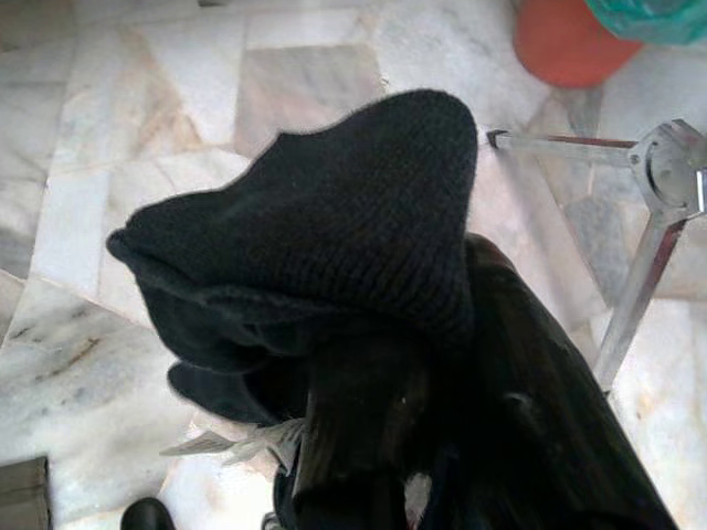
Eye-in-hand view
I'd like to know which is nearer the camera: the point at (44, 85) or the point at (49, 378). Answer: the point at (49, 378)
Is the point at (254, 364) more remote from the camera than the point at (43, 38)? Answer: no
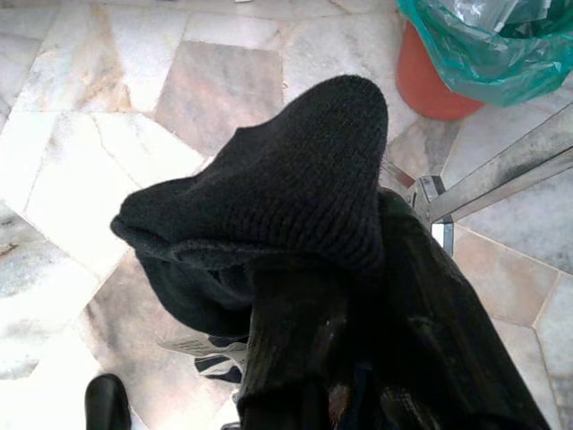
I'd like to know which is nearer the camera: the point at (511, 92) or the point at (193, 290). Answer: the point at (193, 290)
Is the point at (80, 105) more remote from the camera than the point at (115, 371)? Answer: yes
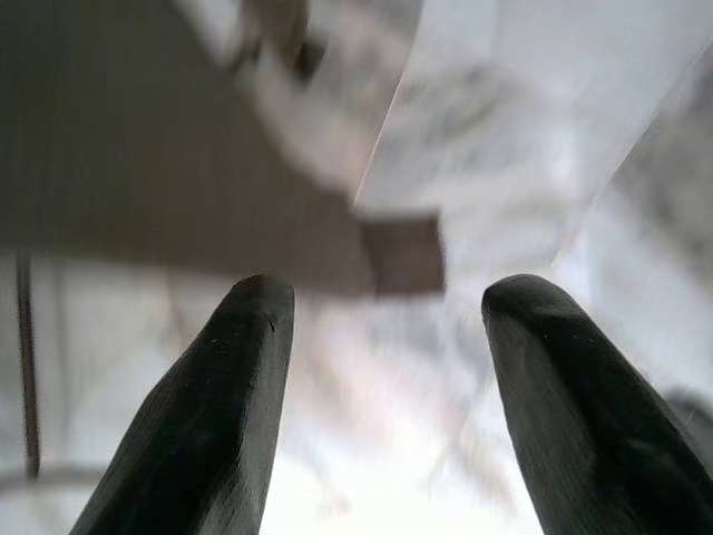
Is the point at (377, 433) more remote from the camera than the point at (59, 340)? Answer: no
